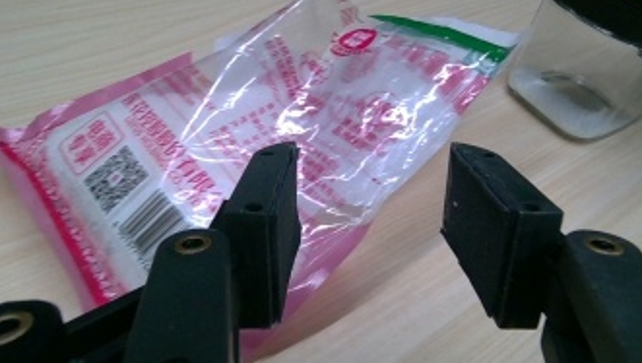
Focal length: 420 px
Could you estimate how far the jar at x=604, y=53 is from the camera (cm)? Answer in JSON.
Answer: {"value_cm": 22.6}
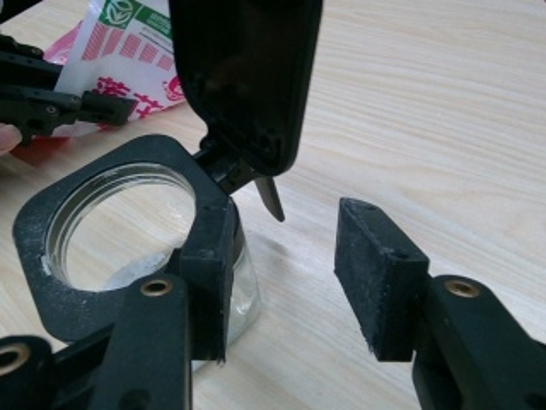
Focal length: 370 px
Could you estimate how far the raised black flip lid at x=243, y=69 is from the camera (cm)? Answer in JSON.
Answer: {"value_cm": 11.6}
